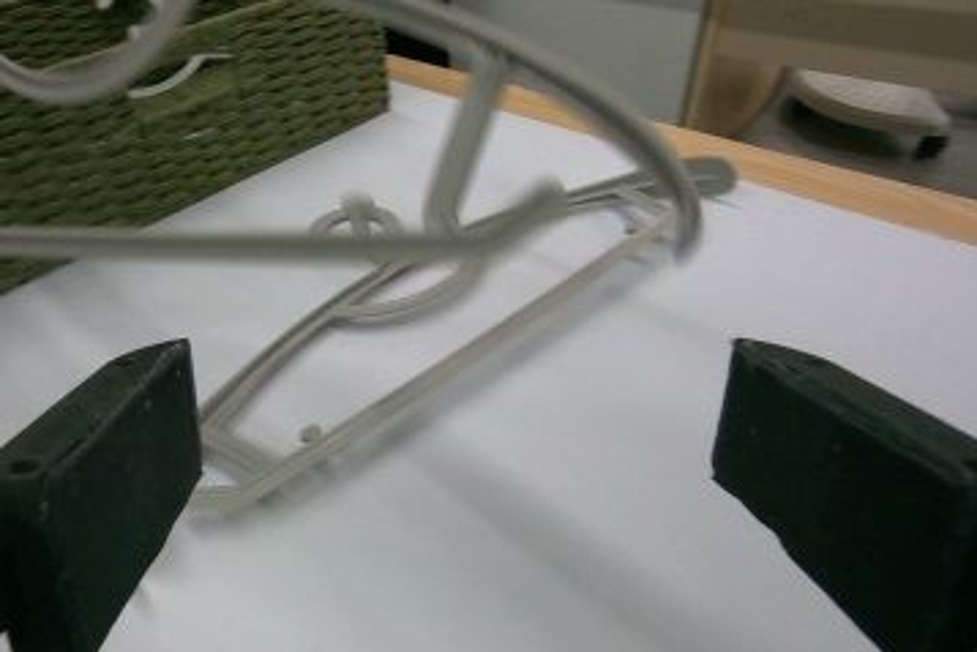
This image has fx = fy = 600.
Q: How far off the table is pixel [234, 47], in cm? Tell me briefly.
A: Measured up from the table, pixel [234, 47] is at 9.7 centimeters.
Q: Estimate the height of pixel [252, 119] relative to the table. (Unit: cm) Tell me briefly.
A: Relative to the table, the height of pixel [252, 119] is 4.3 centimeters.
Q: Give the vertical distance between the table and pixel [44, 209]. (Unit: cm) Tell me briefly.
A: Pixel [44, 209] is 4.3 centimeters above the table.
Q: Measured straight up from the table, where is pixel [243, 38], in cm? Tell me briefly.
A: Measured up from the table, pixel [243, 38] is at 10.1 centimeters.
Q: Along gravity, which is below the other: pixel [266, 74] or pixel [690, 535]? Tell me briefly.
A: Of pixel [266, 74] and pixel [690, 535], pixel [690, 535] is lower.
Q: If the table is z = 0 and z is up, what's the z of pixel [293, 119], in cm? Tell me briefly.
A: Relative to the table, the height of pixel [293, 119] is 3.0 centimeters.
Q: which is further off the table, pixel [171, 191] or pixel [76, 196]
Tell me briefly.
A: The one that's higher is pixel [76, 196].
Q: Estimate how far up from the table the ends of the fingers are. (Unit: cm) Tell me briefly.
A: The fingertips are 14.5 centimeters off the table.
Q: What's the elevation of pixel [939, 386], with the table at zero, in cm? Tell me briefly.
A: Relative to the table, the height of pixel [939, 386] is 0.0 centimeters.
